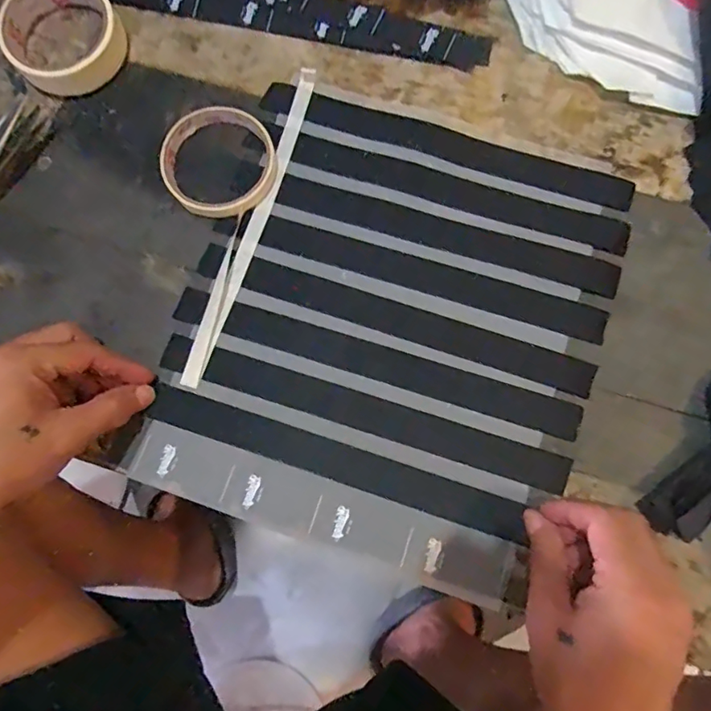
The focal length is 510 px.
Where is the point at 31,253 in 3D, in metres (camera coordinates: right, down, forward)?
(-0.242, -0.076, 0.382)

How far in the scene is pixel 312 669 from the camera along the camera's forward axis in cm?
67.8

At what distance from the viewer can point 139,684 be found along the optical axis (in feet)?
1.271

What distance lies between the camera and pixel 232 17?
16.62 inches

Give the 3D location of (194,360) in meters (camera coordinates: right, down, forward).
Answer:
(-0.114, 0.004, 0.360)

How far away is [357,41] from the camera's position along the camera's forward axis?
417 millimetres

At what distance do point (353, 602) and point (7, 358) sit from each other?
532 mm

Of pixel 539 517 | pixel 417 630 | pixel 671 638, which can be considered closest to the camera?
pixel 671 638

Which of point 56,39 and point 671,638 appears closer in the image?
point 671,638

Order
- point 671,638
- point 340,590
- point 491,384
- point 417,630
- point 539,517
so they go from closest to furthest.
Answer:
point 671,638 → point 539,517 → point 491,384 → point 417,630 → point 340,590

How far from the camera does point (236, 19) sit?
42.4cm

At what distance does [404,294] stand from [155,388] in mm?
190

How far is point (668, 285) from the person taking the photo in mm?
363

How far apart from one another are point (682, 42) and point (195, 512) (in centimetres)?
68.4

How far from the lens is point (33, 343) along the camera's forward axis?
304 mm

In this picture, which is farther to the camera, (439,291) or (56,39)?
(56,39)

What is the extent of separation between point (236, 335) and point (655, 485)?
301 millimetres

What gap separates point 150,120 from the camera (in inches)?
15.87

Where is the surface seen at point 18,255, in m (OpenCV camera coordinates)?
(-0.251, -0.075, 0.382)

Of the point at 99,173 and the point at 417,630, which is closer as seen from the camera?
the point at 99,173

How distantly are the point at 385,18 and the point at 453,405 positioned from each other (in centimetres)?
32.0

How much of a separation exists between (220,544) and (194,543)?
4.4 cm

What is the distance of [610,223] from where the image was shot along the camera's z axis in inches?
14.70
